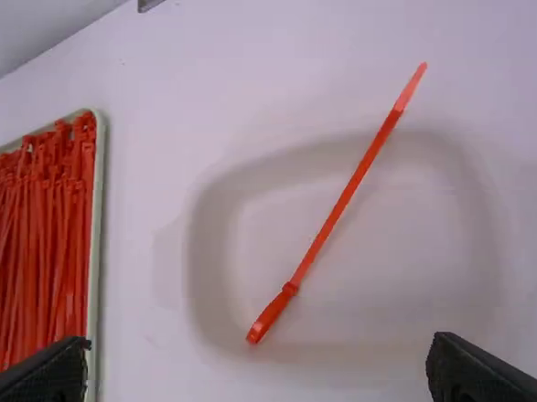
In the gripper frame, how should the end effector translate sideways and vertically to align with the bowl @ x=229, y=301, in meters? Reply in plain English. The in-plane displacement from the gripper axis to the bowl @ x=229, y=301 amounts to 0.022 meters to the left and 0.091 meters down.
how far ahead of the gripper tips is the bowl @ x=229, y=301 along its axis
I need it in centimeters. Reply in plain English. For the fingertips to be even with the bowl @ x=229, y=301, the arm must advance 13.7 centimeters.
